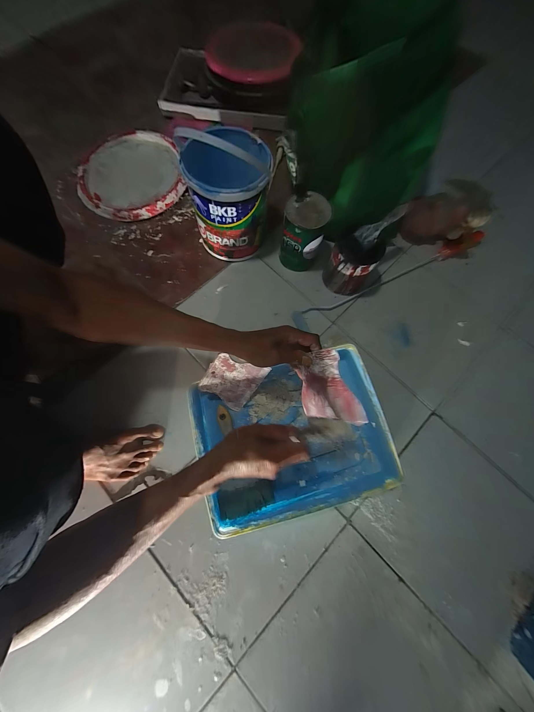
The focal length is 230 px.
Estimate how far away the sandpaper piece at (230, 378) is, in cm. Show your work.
Edges: (256, 366), (230, 408)
Real size: about 10.2 cm
Apparent size = sqrt((256 - 230)^2 + (408 - 366)^2) = 49 px
Depth = focal length * real size / apparent size = 230 * 10.2 / 49 = 47.9 cm
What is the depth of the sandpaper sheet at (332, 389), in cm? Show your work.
Edges: (322, 349), (357, 425)
Real size: about 13.1 cm
Apparent size = sqrt((357 - 322)^2 + (425 - 349)^2) = 84 px
Depth = focal length * real size / apparent size = 230 * 13.1 / 84 = 35.9 cm
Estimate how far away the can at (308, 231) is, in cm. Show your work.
Edges: (315, 192), (286, 268)
Real size: about 19.5 cm
Apparent size = sqrt((315 - 286)^2 + (268 - 192)^2) = 81 px
Depth = focal length * real size / apparent size = 230 * 19.5 / 81 = 55.4 cm
